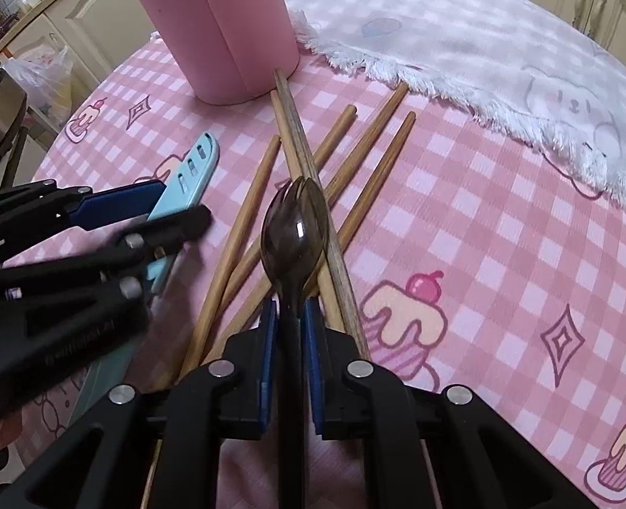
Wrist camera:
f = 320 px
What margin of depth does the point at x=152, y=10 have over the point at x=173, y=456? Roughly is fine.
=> 3 inches.
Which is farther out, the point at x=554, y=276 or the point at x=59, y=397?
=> The point at x=59, y=397.
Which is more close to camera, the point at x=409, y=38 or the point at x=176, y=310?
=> The point at x=176, y=310.
